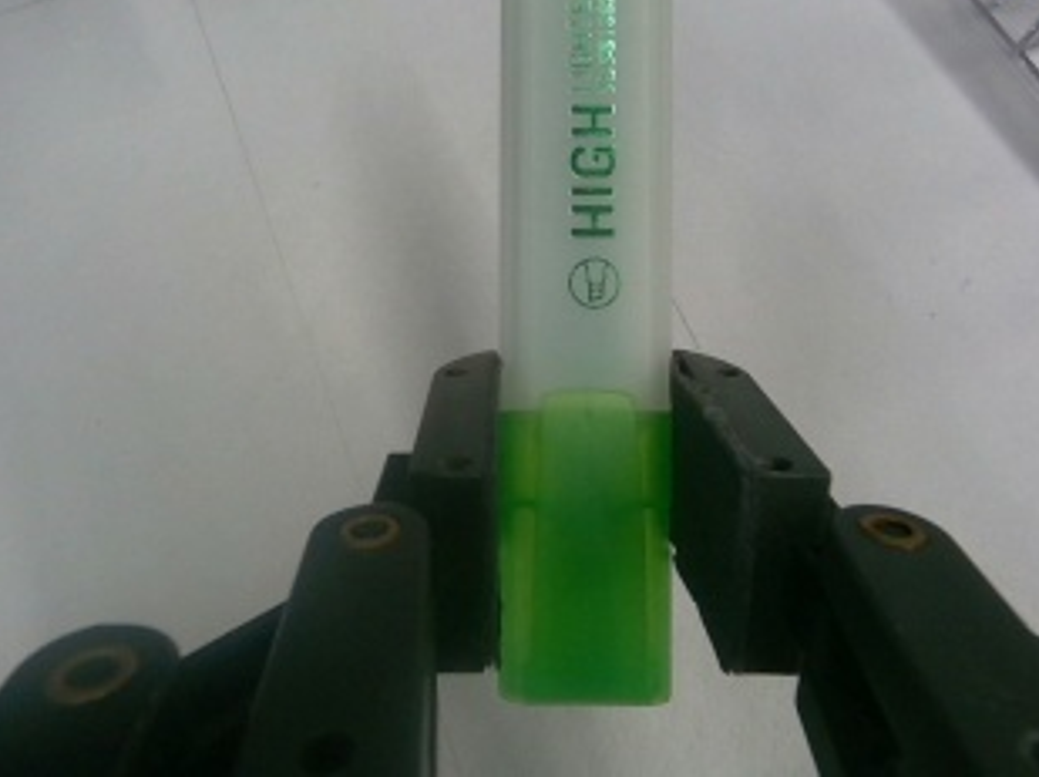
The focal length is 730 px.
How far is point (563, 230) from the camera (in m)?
0.085
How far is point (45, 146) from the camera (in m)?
0.210
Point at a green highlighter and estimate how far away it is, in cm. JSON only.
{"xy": [583, 475], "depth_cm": 8.2}
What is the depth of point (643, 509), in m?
0.082
